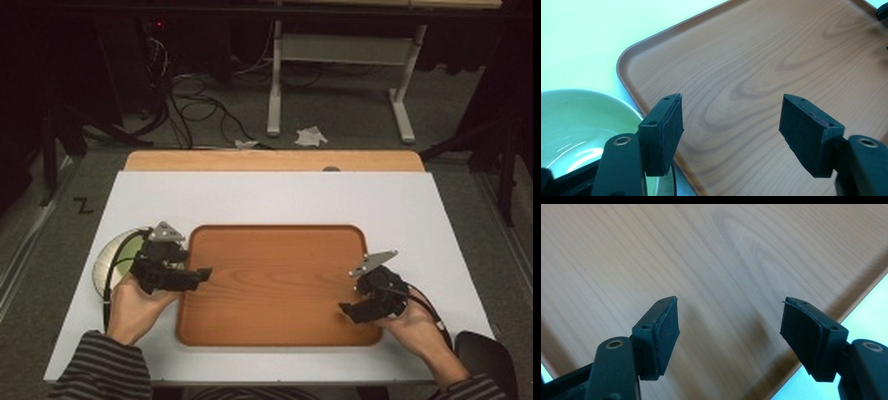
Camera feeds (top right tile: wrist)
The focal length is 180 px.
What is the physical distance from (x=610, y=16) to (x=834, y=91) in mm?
305

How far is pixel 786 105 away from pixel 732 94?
11.5cm

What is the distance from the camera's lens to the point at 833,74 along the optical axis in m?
0.24

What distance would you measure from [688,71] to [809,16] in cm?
21.3

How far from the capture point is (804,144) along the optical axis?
81mm

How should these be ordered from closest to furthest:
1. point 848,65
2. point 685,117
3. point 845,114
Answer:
1. point 685,117
2. point 845,114
3. point 848,65

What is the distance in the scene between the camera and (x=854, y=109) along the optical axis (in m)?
0.22

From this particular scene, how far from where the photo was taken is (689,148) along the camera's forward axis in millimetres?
177

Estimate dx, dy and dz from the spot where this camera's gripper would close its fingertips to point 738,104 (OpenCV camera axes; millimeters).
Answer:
(18, -1, 89)

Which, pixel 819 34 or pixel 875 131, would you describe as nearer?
pixel 875 131

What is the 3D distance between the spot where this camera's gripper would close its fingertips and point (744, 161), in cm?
8.8

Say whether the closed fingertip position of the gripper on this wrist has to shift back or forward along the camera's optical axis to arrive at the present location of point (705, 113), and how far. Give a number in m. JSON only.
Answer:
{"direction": "forward", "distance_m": 0.080}

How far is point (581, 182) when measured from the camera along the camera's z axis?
0.06 m

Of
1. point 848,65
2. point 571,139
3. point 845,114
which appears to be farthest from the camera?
point 848,65

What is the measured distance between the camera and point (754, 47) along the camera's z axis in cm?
23.9

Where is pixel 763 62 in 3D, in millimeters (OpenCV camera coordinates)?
(64, -46, 230)

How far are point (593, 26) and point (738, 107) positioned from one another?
0.21 m

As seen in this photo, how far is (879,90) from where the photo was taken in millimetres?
235

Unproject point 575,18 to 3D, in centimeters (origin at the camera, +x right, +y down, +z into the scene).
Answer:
(-17.6, -10.1, 22.3)

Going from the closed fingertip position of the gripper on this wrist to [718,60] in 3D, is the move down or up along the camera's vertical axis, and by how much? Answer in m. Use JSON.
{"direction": "up", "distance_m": 0.055}

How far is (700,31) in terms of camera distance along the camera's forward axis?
0.783ft

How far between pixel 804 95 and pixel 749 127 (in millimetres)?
85

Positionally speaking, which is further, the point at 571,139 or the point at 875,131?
the point at 875,131

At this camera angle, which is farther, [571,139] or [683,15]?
[683,15]

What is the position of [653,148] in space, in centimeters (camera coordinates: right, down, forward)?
(-2.5, 2.1, 7.2)

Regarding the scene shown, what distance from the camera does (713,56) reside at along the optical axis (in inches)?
8.86

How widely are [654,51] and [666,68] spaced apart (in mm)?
29
